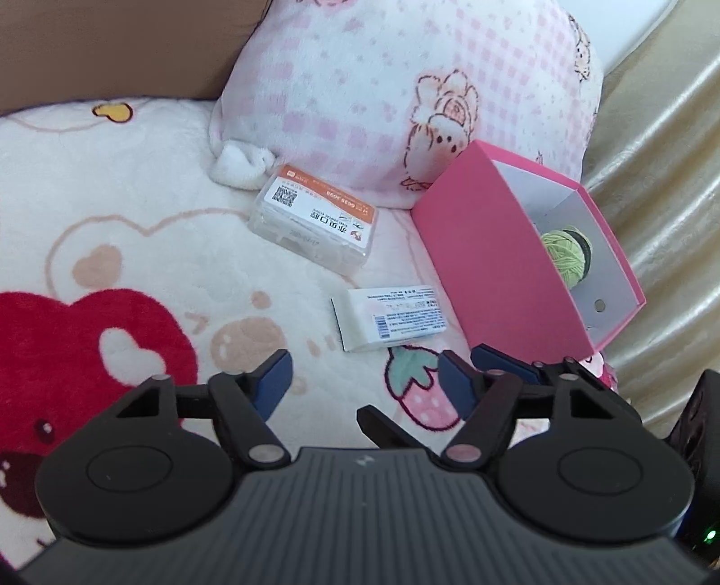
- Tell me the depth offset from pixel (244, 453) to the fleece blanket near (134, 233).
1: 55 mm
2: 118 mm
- 2
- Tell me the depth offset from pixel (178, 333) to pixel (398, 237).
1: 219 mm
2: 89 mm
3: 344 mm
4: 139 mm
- 4
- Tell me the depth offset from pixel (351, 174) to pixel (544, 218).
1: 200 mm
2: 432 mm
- 1
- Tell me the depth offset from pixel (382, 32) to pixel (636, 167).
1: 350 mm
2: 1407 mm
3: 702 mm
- 1
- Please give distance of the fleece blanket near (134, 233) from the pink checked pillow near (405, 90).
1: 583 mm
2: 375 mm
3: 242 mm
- 3
